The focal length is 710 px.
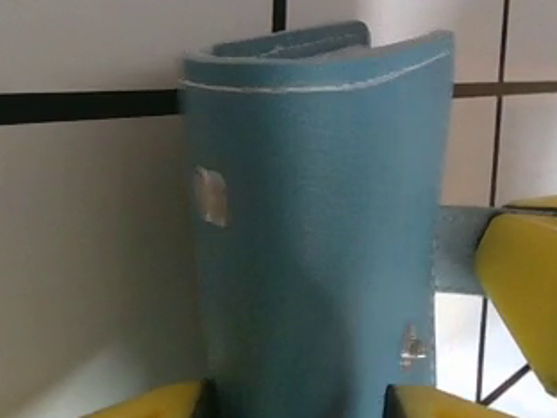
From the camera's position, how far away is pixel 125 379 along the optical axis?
0.112 meters

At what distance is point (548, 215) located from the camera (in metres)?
0.154

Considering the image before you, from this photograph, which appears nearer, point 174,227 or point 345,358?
point 345,358

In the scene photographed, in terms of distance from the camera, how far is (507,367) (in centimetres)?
23.8

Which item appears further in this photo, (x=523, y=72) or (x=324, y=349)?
(x=523, y=72)

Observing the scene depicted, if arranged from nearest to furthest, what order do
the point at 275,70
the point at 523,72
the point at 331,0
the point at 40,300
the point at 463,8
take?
1. the point at 275,70
2. the point at 40,300
3. the point at 331,0
4. the point at 463,8
5. the point at 523,72

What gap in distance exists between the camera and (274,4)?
12.4 cm

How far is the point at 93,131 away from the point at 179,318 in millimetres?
36

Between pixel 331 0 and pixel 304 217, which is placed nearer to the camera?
pixel 304 217

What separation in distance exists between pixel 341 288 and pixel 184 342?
0.043 metres

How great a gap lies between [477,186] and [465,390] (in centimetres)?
6.2

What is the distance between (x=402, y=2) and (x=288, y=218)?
93 millimetres

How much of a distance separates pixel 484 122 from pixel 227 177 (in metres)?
0.137

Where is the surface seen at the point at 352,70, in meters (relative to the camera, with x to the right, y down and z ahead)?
(0.008, -0.015, 0.077)

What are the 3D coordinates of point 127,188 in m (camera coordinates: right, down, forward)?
(-0.022, -0.003, 0.106)

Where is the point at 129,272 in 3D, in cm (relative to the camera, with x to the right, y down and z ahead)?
(-2.3, 1.0, 10.9)

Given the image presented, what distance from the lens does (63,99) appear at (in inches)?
3.75

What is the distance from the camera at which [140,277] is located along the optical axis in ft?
0.363

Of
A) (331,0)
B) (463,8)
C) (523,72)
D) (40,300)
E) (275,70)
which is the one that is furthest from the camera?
(523,72)

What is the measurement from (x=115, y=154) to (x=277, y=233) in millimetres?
35

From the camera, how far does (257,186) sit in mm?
78

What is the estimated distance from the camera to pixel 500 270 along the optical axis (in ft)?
0.505

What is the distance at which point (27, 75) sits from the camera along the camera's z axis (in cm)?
9.1
